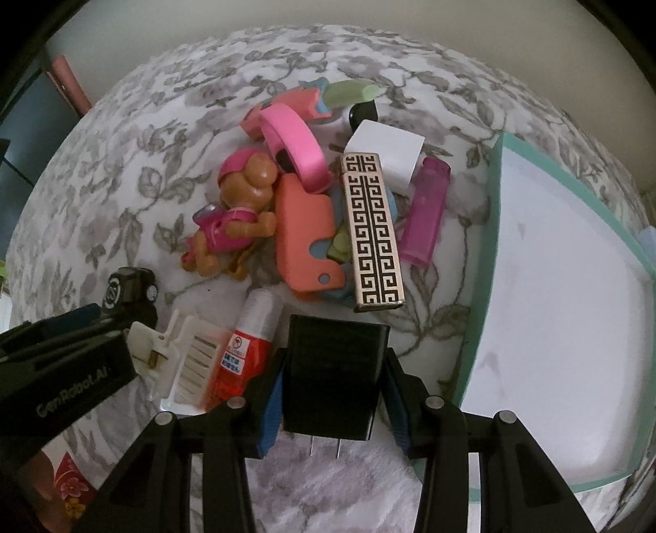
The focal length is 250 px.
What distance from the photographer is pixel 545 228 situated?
137 mm

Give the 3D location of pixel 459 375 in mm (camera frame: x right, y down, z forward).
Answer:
(58, 40, 101)

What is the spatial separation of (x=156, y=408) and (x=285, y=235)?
133 mm

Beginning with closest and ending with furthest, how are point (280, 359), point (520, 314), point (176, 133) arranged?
point (280, 359), point (520, 314), point (176, 133)

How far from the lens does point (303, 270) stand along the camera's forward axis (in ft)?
0.38

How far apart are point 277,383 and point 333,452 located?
5.7 centimetres

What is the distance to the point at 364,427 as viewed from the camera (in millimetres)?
95

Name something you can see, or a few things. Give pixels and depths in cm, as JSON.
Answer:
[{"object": "grey floral-print fleece cloth", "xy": [135, 176], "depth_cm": 16.8}, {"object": "red-and-white glue tube", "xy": [246, 349], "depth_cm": 10.7}, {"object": "black rectangular plug adapter", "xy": [334, 375], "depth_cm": 9.7}]

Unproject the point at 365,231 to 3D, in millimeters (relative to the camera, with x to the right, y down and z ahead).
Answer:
(14, -25, 105)

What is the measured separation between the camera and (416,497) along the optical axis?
0.10 meters

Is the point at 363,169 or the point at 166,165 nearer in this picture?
the point at 363,169

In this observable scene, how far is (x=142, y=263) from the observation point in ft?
0.47

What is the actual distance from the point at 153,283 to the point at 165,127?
7.47 inches

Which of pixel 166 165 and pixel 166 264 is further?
pixel 166 165

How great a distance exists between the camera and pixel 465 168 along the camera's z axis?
15.4 cm

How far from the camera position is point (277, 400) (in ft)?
0.28

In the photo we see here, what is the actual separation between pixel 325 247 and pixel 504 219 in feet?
0.41

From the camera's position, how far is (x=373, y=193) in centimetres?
11.0
